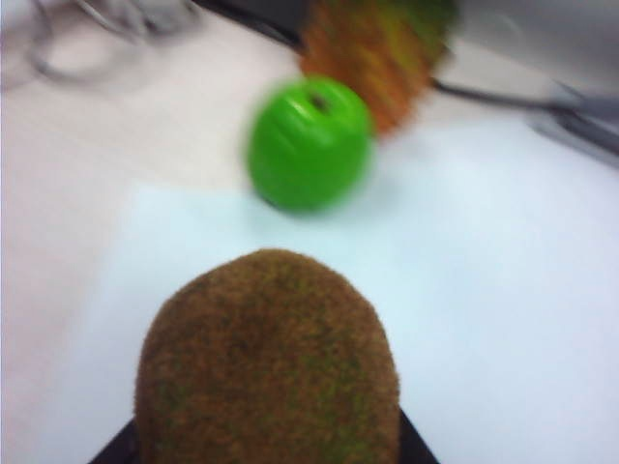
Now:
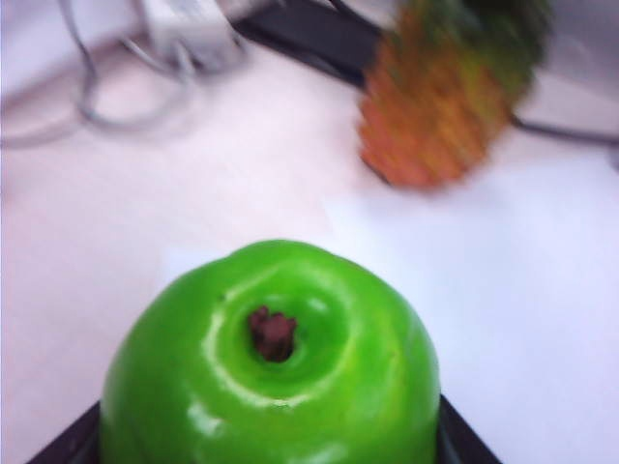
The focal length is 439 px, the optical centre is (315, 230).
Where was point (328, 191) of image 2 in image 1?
hidden
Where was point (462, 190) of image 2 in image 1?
[396, 144]
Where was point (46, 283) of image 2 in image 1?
out of view
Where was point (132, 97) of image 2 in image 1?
[86, 53]
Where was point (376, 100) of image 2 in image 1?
[313, 56]
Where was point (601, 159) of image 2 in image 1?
[521, 121]
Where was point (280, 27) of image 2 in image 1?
out of view
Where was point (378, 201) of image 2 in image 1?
hidden
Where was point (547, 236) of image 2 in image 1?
[468, 183]
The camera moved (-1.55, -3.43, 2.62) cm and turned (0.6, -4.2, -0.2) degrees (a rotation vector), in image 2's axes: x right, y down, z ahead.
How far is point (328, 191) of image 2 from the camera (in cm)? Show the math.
In image 1: hidden, so can't triangulate
Depth by eye ≈ 29.1 cm
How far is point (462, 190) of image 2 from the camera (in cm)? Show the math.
In image 1: (396, 144)
Lens distortion: small
With the camera's turn undone = (396, 144) rotated by (-0.6, 4.2, 0.2) degrees = (430, 148)
Disparity in y = 148 − 190 = -42 px
Pixels from centre = 148 − 230 = -82 px
Depth = (focal length × move down − pixels from centre × move ahead) / disparity = (439 × (-3.43) − (-82) × 2.62) / (-42) = (-1505.77 − (-214.84)) / (-42) = -1290.93 / (-42) = 30.7 cm
